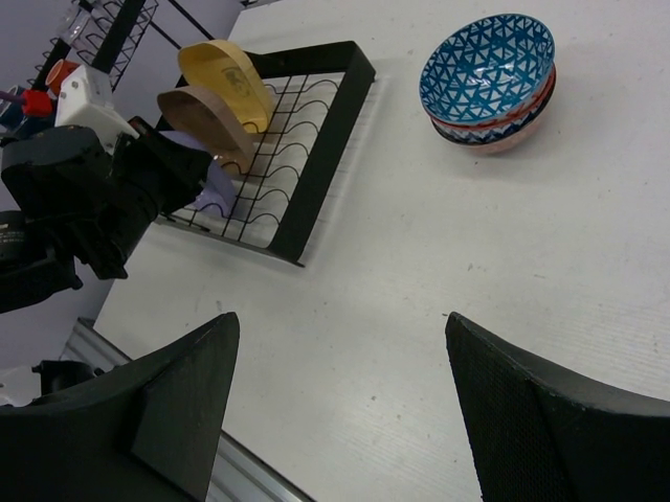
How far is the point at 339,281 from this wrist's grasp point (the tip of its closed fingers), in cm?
32.6

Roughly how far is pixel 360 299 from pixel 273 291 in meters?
0.131

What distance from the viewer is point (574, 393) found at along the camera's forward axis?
0.075 meters

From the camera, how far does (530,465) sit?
0.080m

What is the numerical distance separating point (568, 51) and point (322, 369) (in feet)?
1.375

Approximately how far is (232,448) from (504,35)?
52.0 centimetres

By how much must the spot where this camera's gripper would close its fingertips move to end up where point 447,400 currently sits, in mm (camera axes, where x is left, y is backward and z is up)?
(-95, -218, -110)

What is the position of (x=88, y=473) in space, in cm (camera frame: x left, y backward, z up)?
(4.0, -6.3, -3.4)

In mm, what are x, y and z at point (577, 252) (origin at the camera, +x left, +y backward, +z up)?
(-200, -349, 4)

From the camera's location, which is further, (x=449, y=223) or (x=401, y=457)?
(x=449, y=223)

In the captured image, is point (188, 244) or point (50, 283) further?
point (188, 244)

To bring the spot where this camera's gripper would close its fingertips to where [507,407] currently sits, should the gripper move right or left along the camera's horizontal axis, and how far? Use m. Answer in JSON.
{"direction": "right", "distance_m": 0.038}

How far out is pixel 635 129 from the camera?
35.6cm

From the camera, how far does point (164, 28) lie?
0.770 meters

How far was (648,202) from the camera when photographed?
333mm

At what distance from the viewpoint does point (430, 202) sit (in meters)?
0.445

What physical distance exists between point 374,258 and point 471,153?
15.4 cm

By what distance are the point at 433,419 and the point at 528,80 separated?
0.325 metres

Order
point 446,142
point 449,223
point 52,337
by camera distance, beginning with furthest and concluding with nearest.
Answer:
point 52,337, point 446,142, point 449,223

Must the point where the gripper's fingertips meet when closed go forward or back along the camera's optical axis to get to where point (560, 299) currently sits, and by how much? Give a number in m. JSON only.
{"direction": "forward", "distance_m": 0.195}

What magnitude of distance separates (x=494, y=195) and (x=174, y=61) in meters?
0.704

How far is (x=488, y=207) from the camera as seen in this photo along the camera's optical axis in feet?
1.335

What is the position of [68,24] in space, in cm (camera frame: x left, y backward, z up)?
(36.4, -53.9, 30.9)

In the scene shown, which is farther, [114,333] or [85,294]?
[85,294]

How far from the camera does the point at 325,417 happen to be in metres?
0.428

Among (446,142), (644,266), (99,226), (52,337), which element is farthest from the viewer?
(52,337)

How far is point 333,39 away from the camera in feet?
2.098
